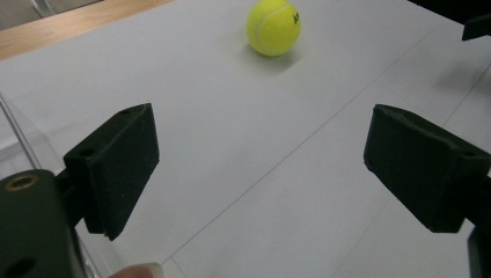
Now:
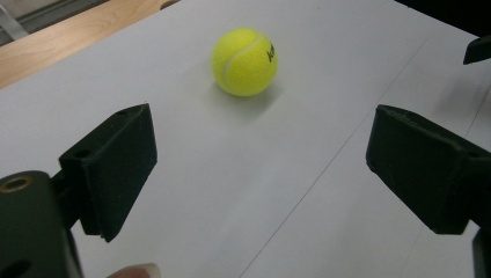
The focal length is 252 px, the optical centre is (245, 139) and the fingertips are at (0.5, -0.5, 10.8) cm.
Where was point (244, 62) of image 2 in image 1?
[275, 20]
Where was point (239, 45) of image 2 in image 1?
[271, 7]
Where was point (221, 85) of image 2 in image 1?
[253, 42]
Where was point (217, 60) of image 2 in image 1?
[252, 20]
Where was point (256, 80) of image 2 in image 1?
[283, 37]
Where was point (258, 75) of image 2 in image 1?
[285, 34]
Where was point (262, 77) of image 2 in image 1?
[288, 35]
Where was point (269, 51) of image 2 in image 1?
[295, 15]
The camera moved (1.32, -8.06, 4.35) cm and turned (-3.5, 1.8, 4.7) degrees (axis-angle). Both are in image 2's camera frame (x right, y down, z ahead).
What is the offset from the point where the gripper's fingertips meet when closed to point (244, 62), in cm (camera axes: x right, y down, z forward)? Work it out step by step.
In image 1: (275, 20)
Lens distortion: small
Without the rotation = (275, 20) rotated by (3.5, -1.8, -4.7) degrees = (257, -1)
Shift in y = -1 - 62 = -63 px
Pixels from centre = -1 - 139 = -140 px
Depth = (focal length * move down - pixels from centre * move ahead) / shift = (252 * (-8.06) - (-140) * 4.35) / (-63) = (-2031.12 - (-609)) / (-63) = -1422.12 / (-63) = 22.6 cm
Right of the camera = (x - centre x) * depth / focal length = (244 - 245) * 22.6 / 252 = -0.1 cm
Down from the camera = (y - centre y) * depth / focal length = (62 - 139) * 22.6 / 252 = -6.9 cm
From the fingertips = (right, down, depth) - fingertips = (-0.1, -6.9, 22.6) - (0.5, -0.5, 10.8) = (-0.6, -6.4, 11.8) cm
Is that point where the fingertips would close? no
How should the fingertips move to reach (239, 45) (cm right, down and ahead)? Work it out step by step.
In image 1: (271, 7)
Lens distortion: small
Without the rotation = (271, 7) rotated by (3.5, -1.8, -4.7) degrees = (252, -14)
Shift in y = -14 - 45 = -59 px
Pixels from centre = -14 - 139 = -153 px
Depth = (focal length * move down - pixels from centre * move ahead) / shift = (252 * (-8.06) - (-153) * 4.35) / (-59) = (-2031.12 - (-665.55)) / (-59) = -1365.57 / (-59) = 23.1 cm
Right of the camera = (x - centre x) * depth / focal length = (239 - 245) * 23.1 / 252 = -0.6 cm
Down from the camera = (y - centre y) * depth / focal length = (45 - 139) * 23.1 / 252 = -8.6 cm
From the fingertips = (right, down, depth) - fingertips = (-0.6, -8.6, 23.1) - (0.5, -0.5, 10.8) = (-1.1, -8.1, 12.3) cm
Is that point where the fingertips would close? no
